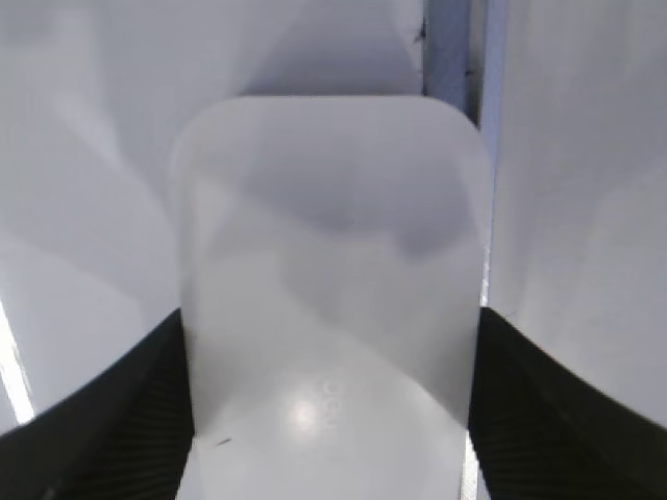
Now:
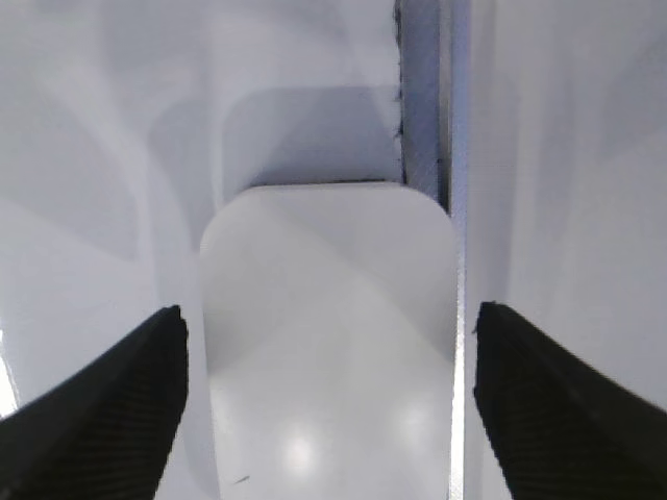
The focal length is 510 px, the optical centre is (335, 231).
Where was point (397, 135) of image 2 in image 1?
[418, 40]
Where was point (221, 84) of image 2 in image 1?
out of view
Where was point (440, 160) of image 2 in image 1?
[469, 73]
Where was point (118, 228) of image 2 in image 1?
[77, 148]
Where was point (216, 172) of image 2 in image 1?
[194, 81]
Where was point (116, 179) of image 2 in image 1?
[72, 86]
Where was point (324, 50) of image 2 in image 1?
out of view
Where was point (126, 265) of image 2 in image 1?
[89, 193]
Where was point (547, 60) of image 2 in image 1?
out of view
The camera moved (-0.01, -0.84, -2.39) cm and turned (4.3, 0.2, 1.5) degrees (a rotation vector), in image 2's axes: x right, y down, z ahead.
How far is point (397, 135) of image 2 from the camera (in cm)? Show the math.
Match in image 1: (418, 40)
Lens distortion: small
Corrected for the turn = (418, 40) rotated by (-4.3, -0.2, -1.5) degrees = (410, 81)
Shift in y = 81 - 135 = -54 px
Pixels from centre = 81 - 231 = -150 px
Depth = (focal length × move down - pixels from centre × move ahead) / shift = (510 × (-0.84) - (-150) × (-2.39)) / (-54) = (-428.4 - 358.5) / (-54) = -786.9 / (-54) = 14.6 cm
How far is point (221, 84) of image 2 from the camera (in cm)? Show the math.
Match in image 1: out of view, so can't triangulate
Depth by eye ≈ 13.9 cm
